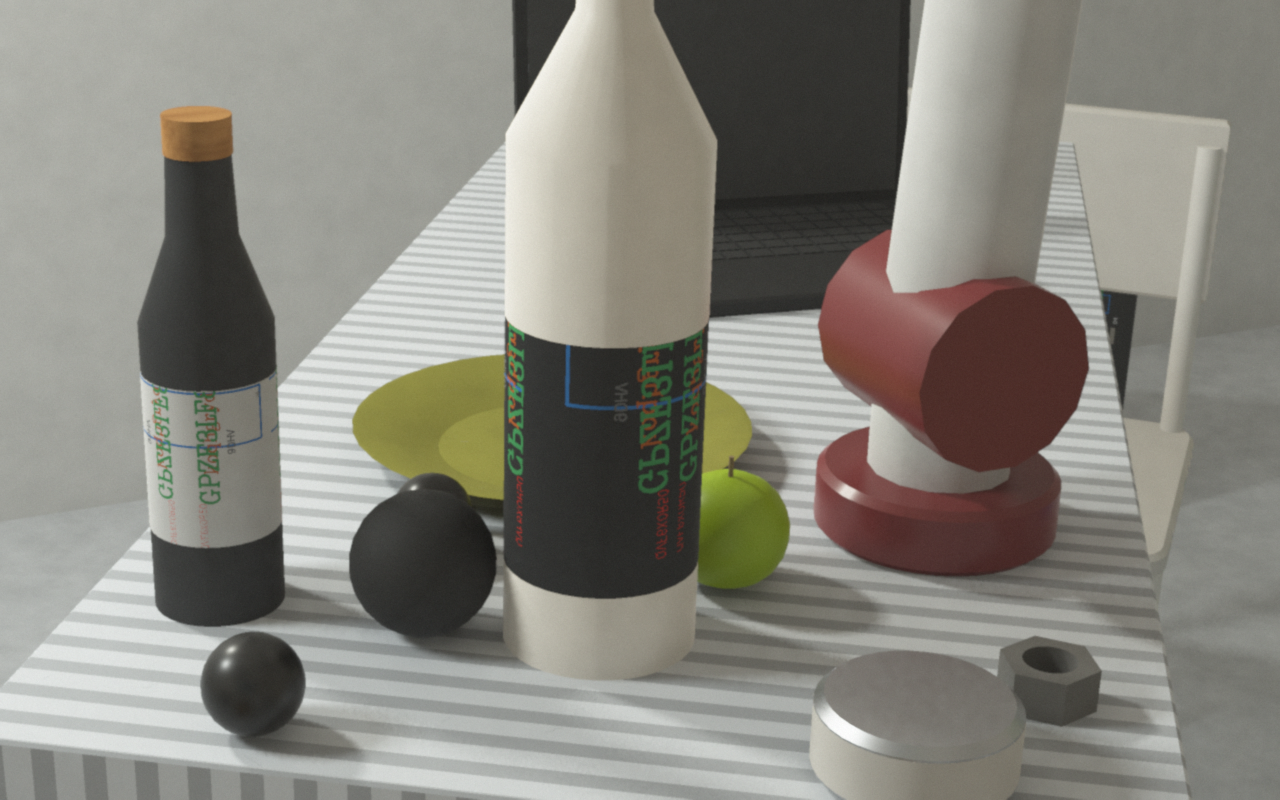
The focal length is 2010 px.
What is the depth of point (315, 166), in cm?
324.9
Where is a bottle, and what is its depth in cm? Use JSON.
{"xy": [209, 393], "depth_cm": 87.5}
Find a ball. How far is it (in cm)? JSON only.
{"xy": [422, 563], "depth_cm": 87.6}
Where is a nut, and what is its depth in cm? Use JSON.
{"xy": [1051, 679], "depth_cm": 85.3}
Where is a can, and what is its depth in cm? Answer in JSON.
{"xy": [916, 729], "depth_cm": 78.2}
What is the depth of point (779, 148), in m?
1.55
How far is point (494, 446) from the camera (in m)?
1.11
